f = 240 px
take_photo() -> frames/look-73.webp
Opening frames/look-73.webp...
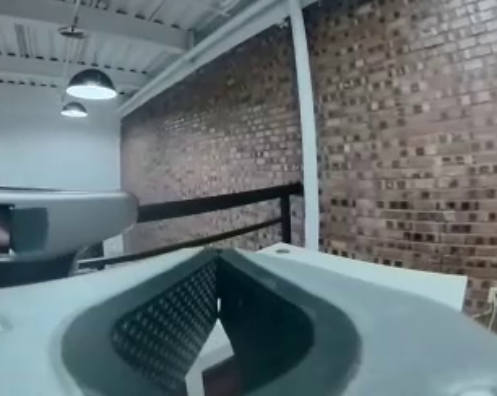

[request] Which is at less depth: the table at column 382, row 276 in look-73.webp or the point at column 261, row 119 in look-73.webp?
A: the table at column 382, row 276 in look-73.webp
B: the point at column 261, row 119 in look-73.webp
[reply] A: the table at column 382, row 276 in look-73.webp
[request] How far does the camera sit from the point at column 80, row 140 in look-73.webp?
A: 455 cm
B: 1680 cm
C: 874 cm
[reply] A: 455 cm
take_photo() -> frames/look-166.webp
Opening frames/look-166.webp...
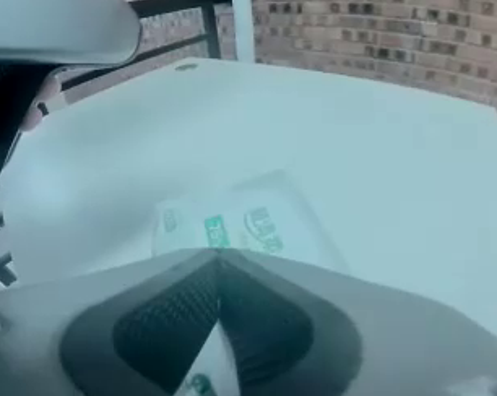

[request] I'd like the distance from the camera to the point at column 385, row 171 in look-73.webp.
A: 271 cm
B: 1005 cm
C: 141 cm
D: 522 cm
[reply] C: 141 cm
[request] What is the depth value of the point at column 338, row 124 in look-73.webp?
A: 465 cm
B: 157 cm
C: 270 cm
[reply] B: 157 cm
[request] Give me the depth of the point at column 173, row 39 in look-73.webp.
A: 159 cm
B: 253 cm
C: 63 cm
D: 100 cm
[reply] B: 253 cm
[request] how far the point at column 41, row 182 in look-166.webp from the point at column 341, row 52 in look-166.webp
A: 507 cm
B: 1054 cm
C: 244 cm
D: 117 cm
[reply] D: 117 cm
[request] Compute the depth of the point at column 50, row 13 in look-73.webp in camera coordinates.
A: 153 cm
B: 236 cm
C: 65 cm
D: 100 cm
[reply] A: 153 cm
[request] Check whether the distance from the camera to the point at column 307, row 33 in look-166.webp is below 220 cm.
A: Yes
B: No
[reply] A: Yes
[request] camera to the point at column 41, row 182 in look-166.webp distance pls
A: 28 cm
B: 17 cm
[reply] A: 28 cm
